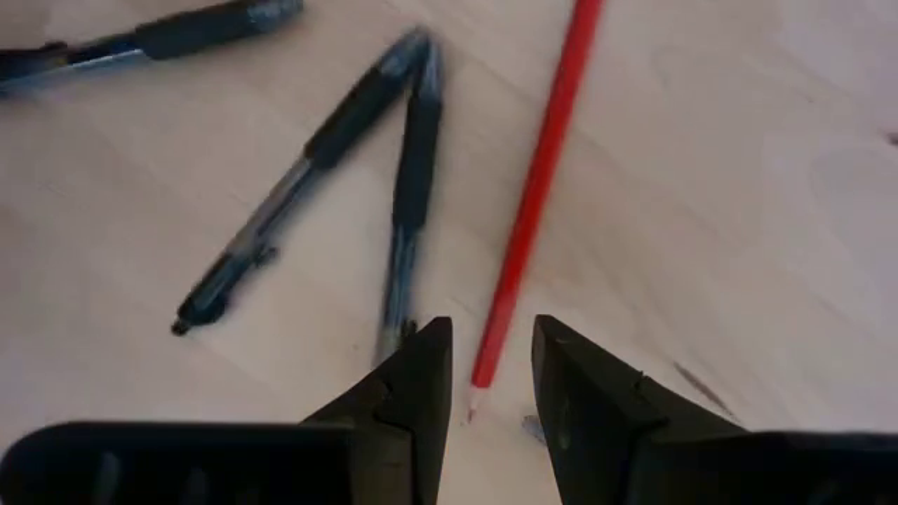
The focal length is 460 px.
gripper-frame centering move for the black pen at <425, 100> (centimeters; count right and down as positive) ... [-1.9, -5.3]
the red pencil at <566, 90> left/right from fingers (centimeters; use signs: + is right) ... +2.3
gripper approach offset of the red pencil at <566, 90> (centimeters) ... 4.8
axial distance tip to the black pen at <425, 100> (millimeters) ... 51
